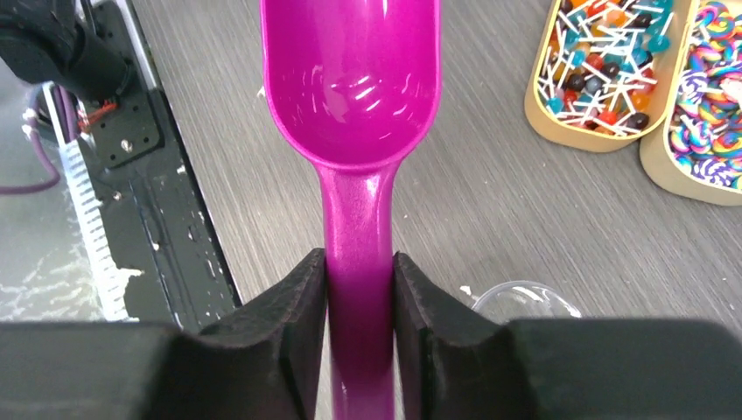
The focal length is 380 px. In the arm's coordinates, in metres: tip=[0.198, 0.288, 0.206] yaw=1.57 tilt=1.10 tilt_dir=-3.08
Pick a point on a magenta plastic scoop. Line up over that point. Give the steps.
Magenta plastic scoop: at (351, 50)
Going straight down, the gripper lands at: (358, 260)
Offset right in the image ≈ 0.004 m
Offset up in the image ≈ 0.062 m
Image right, in the arm's axes = (cos(yaw), sin(yaw)) = (cos(1.57), sin(1.57)) = (0.001, 1.000)
Image up, in the arm's axes = (-sin(yaw), cos(yaw)) = (-1.000, 0.001)
Move = offset right · image right + offset up · image up = 0.004 · (0.001, 1.000) + 0.062 · (-1.000, 0.001) = (-0.062, 0.004) m
Goal = tip + move = (0.198, 0.288) + (-0.062, 0.004) = (0.136, 0.292) m
Length of the move = √((-0.062)² + 0.004²) = 0.062 m
Already lined up (within 0.02 m)? 0.062 ≥ 0.02, so no
